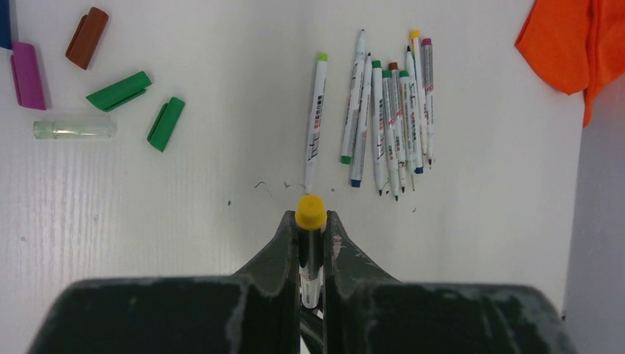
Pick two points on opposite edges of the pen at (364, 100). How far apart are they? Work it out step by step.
Actual size ≈ 13.0 cm
Endpoints: (355, 187), (370, 54)
Size in pixels = √((370 - 355)² + (187 - 54)²) = 134 px
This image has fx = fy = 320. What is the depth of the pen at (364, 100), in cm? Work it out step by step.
Distance from the camera = focal length · actual size / size in pixels = 320 · 13.0 / 134 = 31.0 cm
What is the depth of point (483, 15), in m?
0.375
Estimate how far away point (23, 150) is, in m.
0.211
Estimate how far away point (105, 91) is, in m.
0.220
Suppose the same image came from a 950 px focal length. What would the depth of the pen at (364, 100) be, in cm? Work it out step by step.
Distance from the camera = focal length · actual size / size in pixels = 950 · 13.0 / 134 = 92.2 cm
